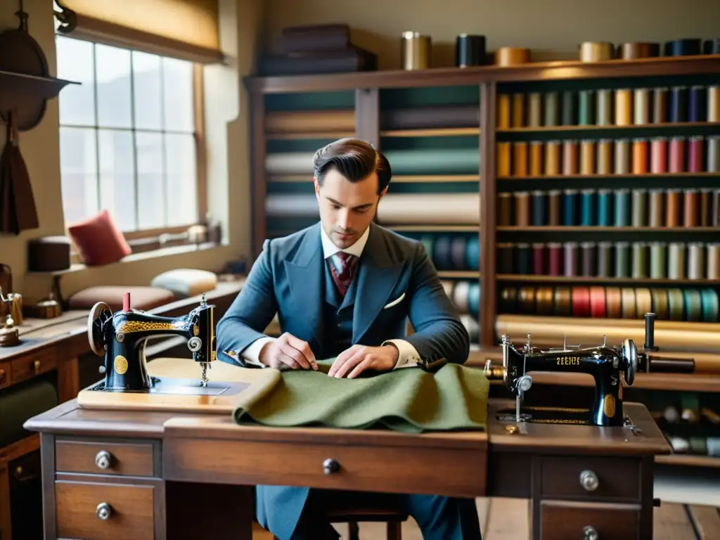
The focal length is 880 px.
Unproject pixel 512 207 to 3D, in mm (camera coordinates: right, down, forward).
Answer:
(957, -389, 5504)

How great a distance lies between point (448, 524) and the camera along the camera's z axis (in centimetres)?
255

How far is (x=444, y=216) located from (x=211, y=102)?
5.63 feet

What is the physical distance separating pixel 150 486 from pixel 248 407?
1.13ft

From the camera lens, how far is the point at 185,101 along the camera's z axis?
226 inches

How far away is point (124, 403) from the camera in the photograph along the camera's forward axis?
2.39m

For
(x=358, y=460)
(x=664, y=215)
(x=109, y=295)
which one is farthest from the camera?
(x=664, y=215)

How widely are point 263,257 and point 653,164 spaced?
312 centimetres

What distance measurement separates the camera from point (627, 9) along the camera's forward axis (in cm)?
557

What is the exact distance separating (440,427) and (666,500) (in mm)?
3159

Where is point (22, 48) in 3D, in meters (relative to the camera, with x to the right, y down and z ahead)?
(-1.49, -0.98, 3.90)

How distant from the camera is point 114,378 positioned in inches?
99.3

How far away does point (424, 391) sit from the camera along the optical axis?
2318 millimetres

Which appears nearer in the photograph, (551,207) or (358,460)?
(358,460)

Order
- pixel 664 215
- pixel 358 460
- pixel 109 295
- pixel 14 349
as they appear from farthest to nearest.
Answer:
1. pixel 664 215
2. pixel 109 295
3. pixel 14 349
4. pixel 358 460

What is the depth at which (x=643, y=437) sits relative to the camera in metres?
2.17

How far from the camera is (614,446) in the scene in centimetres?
210

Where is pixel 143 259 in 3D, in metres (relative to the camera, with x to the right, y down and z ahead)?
(-1.21, -0.06, 4.91)

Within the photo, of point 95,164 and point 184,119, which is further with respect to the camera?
point 184,119

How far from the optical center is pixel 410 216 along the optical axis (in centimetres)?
561

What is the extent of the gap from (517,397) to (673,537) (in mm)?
2372

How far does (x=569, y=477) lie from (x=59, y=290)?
2.85 m

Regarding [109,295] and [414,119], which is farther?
[414,119]
